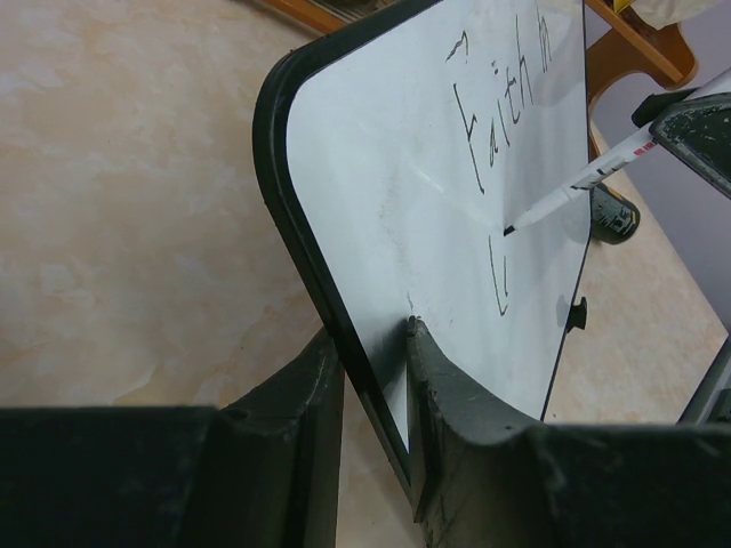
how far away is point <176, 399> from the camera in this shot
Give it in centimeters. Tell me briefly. Somewhere near 22.6 centimetres.
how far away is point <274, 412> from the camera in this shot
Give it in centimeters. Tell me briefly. Somewhere near 7.3 centimetres.
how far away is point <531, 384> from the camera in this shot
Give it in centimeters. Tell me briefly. Somewhere near 28.8 centimetres.
